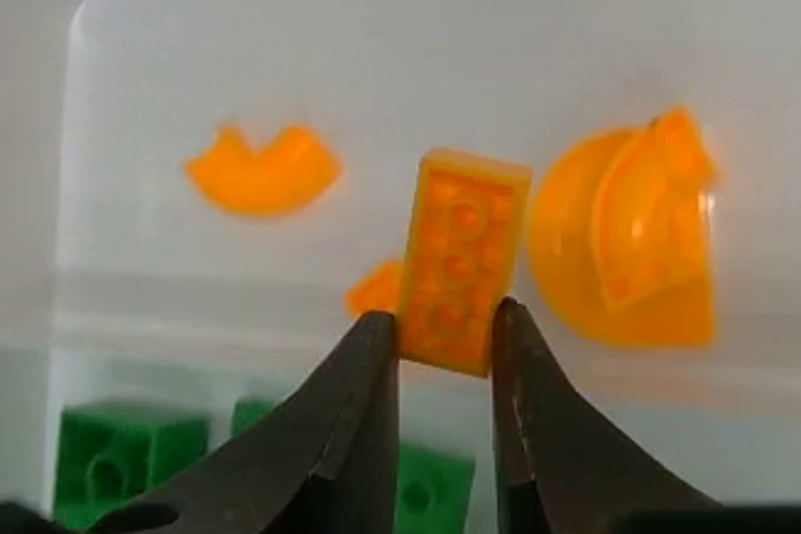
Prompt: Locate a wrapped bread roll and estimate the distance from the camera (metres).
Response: This photo doesn't show any wrapped bread roll.

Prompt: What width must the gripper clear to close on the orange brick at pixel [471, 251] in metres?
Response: 0.016 m

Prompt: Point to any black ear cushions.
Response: The camera can't see the black ear cushions from here.

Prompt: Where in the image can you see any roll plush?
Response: I don't see any roll plush in this image.

